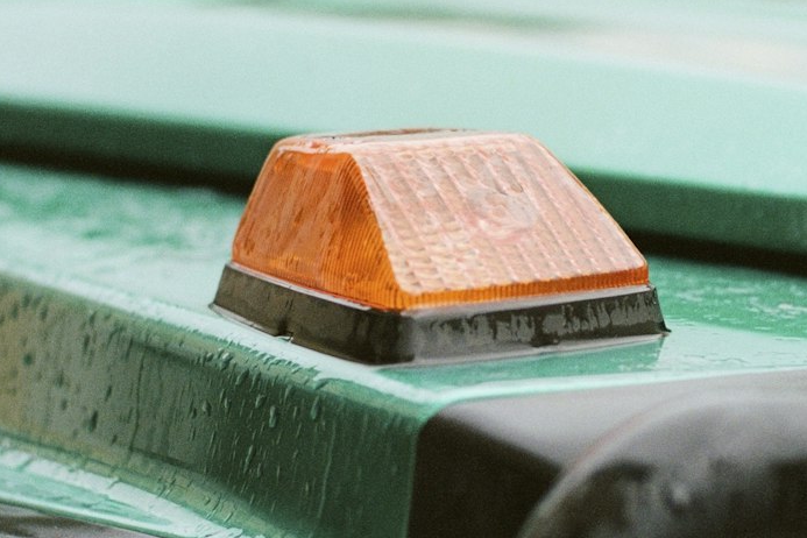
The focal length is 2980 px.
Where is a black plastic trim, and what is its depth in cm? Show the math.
Pixel: (434, 325)
Endpoints: (213, 306), (666, 332)
Size in pixels = √((666 − 213)² + (332 − 306)²) = 454 px
Real size ≈ 15.4 cm
Depth = focal length × real size ÷ size in pixels = 2980 × 15.4 ÷ 454 = 101.1 cm
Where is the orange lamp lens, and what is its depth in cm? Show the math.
Pixel: (429, 223)
Endpoints: (246, 209), (625, 236)
Size in pixels = √((625 − 246)² + (236 − 209)²) = 380 px
Real size ≈ 13.2 cm
Depth = focal length × real size ÷ size in pixels = 2980 × 13.2 ÷ 380 = 103.5 cm
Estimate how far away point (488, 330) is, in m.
1.00
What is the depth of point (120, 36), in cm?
142.0
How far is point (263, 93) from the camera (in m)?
1.33
